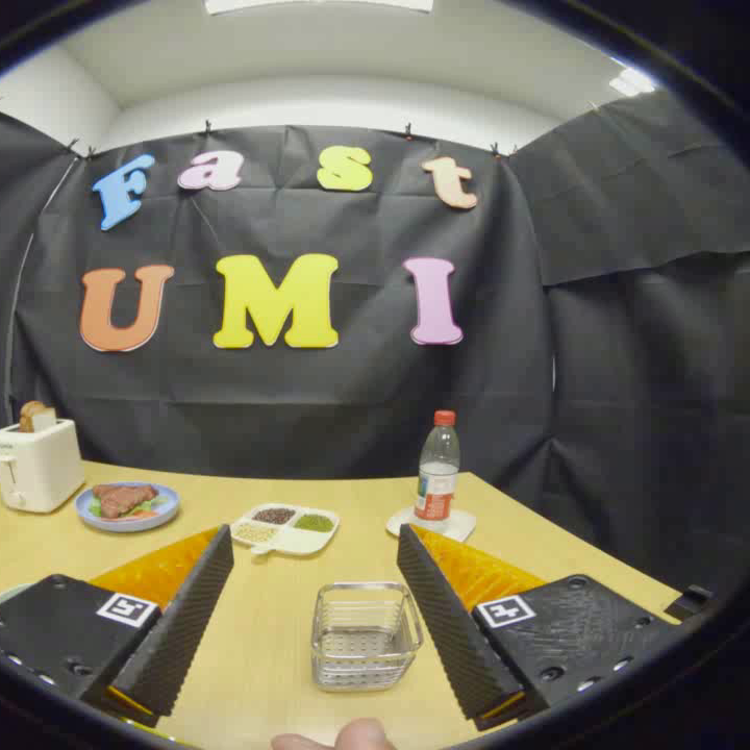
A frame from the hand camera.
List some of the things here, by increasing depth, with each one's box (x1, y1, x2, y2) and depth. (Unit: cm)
white divided plate: [231, 503, 340, 555]; 44.4 cm
plastic bottle: [414, 410, 460, 530]; 46.9 cm
brown steak: [94, 484, 157, 519]; 47.4 cm
white divided plate: [385, 506, 477, 542]; 47.9 cm
blue plate: [75, 482, 180, 532]; 52.7 cm
colorful foam letter: [79, 265, 174, 352]; 85.7 cm
colorful foam letter: [93, 154, 155, 230]; 87.3 cm
colorful foam letter: [178, 151, 244, 191]; 92.1 cm
colorful foam letter: [213, 253, 339, 349]; 92.6 cm
colorful foam letter: [403, 257, 464, 345]; 94.7 cm
colorful foam letter: [317, 146, 373, 192]; 97.3 cm
colorful foam letter: [422, 156, 478, 209]; 99.7 cm

